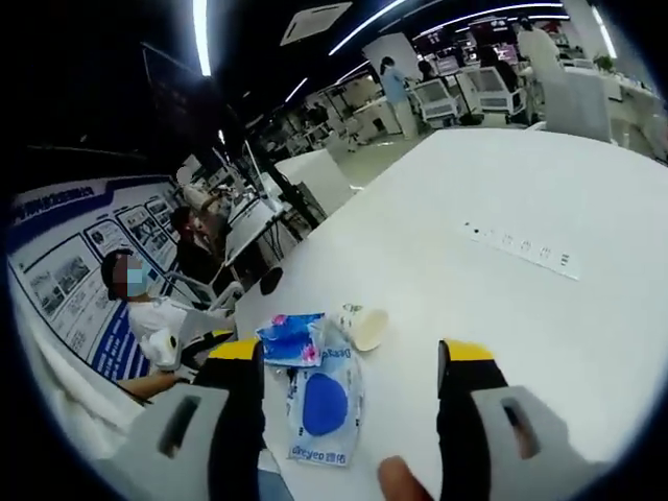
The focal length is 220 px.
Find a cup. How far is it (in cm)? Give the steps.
Location: (365, 326)
Opposite edges: (346, 336), (379, 307)
Size in pixels = √((379 - 346)² + (336 - 307)²) = 44 px
Real size ≈ 6.7 cm
Distance from the camera = focal length × real size / size in pixels = 220 × 6.7 / 44 = 33.5 cm
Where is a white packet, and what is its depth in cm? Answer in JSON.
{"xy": [324, 407], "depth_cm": 26.8}
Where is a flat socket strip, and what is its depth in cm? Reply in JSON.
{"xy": [522, 247], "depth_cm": 30.1}
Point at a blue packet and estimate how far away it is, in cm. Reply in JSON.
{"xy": [290, 339], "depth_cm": 34.1}
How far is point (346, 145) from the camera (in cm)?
472.8
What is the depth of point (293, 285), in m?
0.595
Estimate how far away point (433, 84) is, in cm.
201.3
